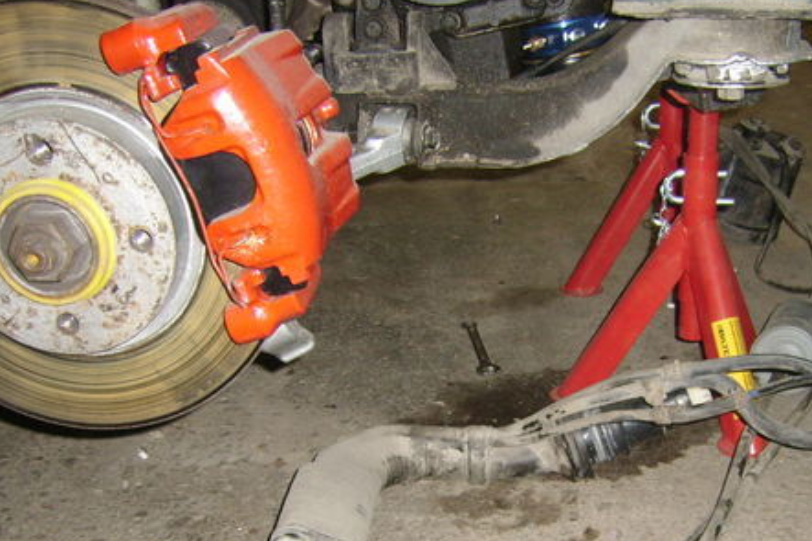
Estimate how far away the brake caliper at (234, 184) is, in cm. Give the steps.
Edge pixels: (160, 11), (301, 316)
Physical size ≈ 19.7 cm
Size in pixels = √((301 - 160)² + (316 - 11)²) = 336 px
Focal length ≈ 1190 px
Depth = focal length × physical size / size in pixels = 1190 × 19.7 / 336 = 69.8 cm
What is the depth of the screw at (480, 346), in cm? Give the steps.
Edge pixels: (463, 322), (491, 374)
Physical size ≈ 7.7 cm
Size in pixels = √((491 - 463)² + (374 - 322)²) = 59 px
Depth = focal length × physical size / size in pixels = 1190 × 7.7 / 59 = 155.3 cm
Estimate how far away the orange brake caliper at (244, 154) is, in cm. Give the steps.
Edge pixels: (168, 9), (306, 311)
Physical size ≈ 19.5 cm
Size in pixels = √((306 - 168)² + (311 - 9)²) = 332 px
Depth = focal length × physical size / size in pixels = 1190 × 19.5 / 332 = 69.9 cm
